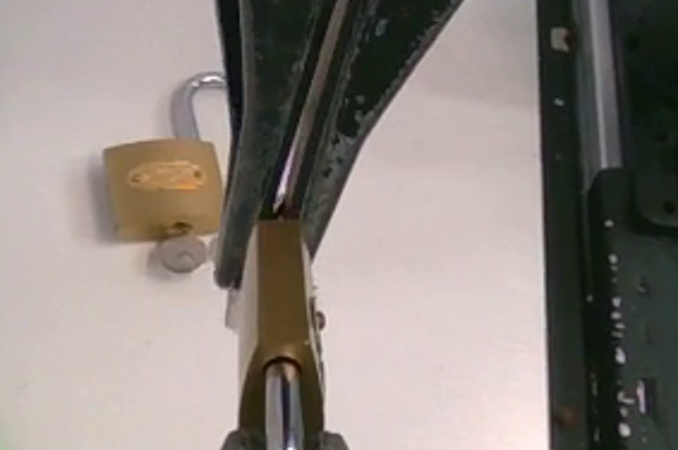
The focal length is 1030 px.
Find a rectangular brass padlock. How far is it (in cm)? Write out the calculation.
Position in the image: (166, 190)
Opposite edges: (159, 139), (169, 237)
Apparent size = √((169 − 159)² + (237 − 139)²) = 99 px
Physical size ≈ 4.2 cm
Distance = focal length × physical size / apparent size = 1030 × 4.2 / 99 = 43.7 cm
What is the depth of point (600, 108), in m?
0.494
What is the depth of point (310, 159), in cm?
16.8
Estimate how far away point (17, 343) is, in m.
0.400
